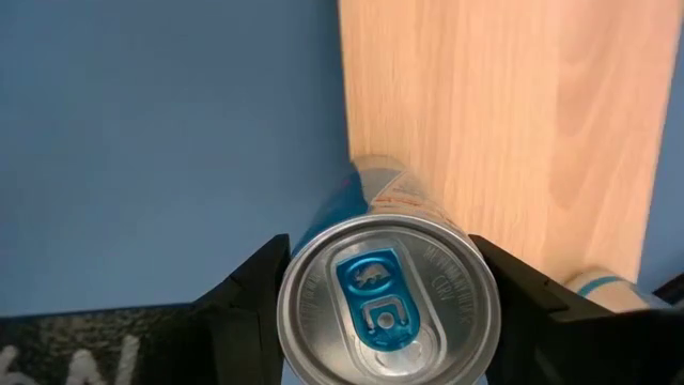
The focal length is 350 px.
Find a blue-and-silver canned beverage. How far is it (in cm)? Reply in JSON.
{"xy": [390, 309], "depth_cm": 7.7}
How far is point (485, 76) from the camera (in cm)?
20.1
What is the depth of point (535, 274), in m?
0.081
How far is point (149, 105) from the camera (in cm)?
21.8
